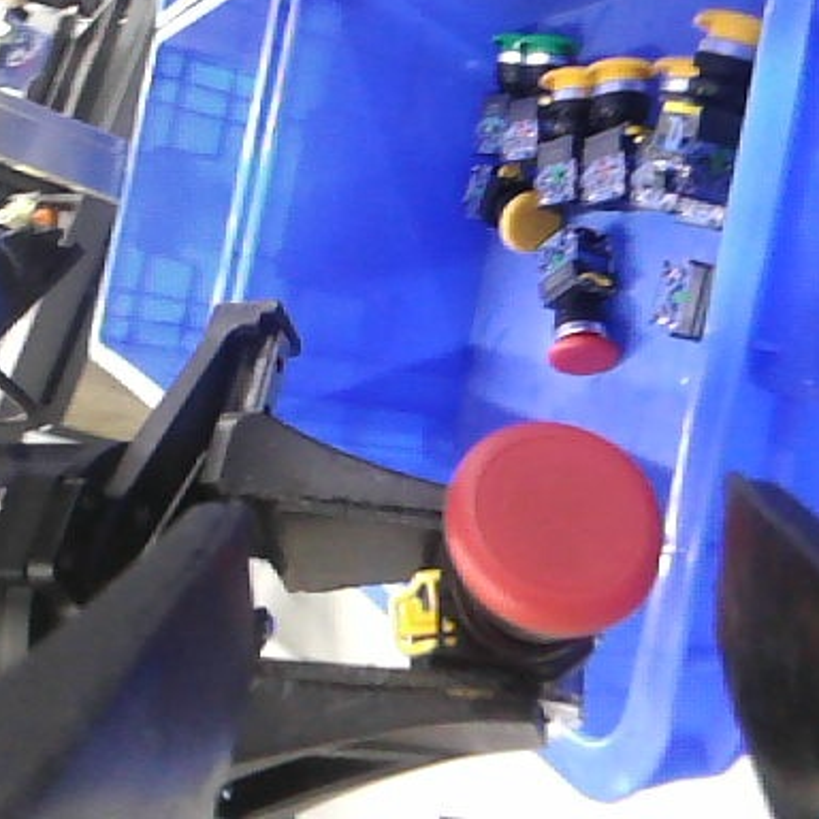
What is the separation between the fingertips and the dark red domed button at pixel column 551, row 515?
(A) 21.4 centimeters
(B) 39.6 centimeters
(C) 6.3 centimeters
(D) 11.6 centimeters
Answer: C
